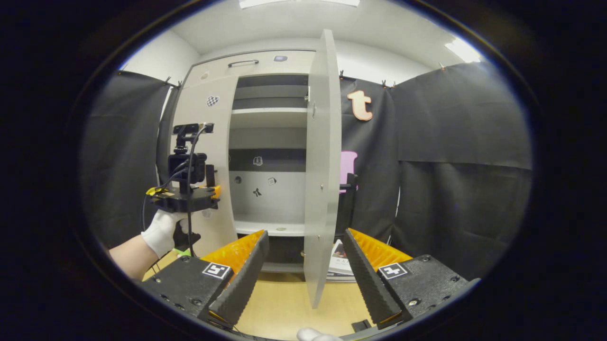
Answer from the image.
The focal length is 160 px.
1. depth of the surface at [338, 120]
~17.9 centimetres
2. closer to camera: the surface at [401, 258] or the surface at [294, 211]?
The surface at [401, 258]
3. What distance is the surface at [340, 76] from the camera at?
~96.4 centimetres
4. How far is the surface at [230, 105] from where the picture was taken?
~38.6 centimetres
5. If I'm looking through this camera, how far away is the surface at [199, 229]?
~42.9 centimetres
